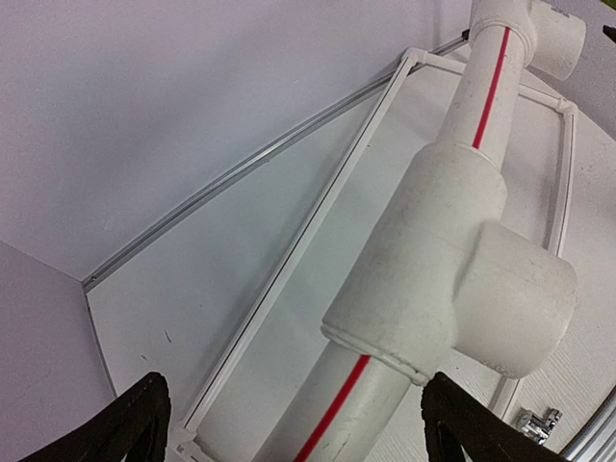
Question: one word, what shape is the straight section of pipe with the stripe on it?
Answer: Cylindrical

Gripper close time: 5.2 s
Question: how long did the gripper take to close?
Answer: 5.2 s

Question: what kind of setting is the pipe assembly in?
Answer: A plain white-panelled enclosure

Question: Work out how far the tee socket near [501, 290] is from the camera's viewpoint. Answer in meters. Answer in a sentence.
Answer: The depth is 0.066 metres.

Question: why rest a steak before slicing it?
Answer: Resting helps the meat hold on to its juices when it's cut.

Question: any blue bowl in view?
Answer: No, none in view

